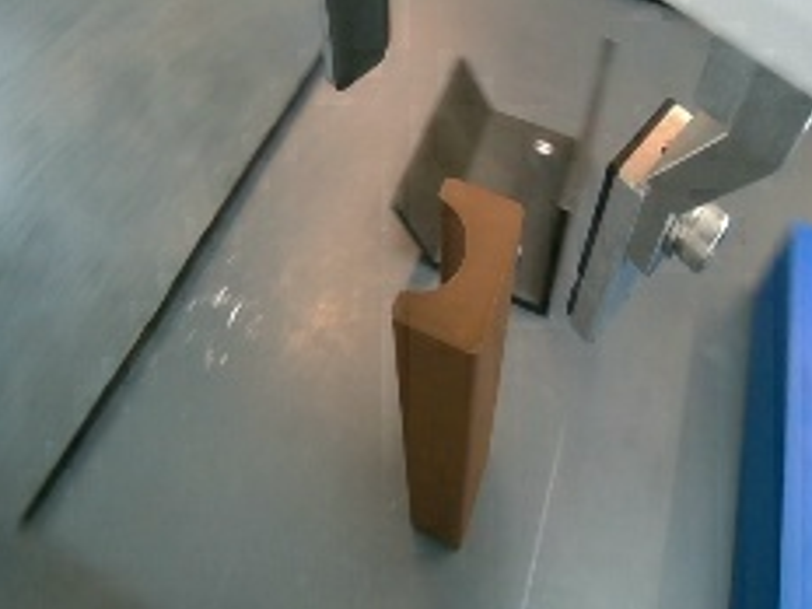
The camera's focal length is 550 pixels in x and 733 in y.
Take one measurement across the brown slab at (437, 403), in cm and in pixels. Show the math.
Physical span ≈ 14.9 cm
Edge pixels: (419, 528), (469, 188)
Apparent span = √((469 - 419)² + (528 - 188)²) = 344 px
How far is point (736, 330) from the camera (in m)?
0.340
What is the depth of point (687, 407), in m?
0.316
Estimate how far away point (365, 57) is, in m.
0.143
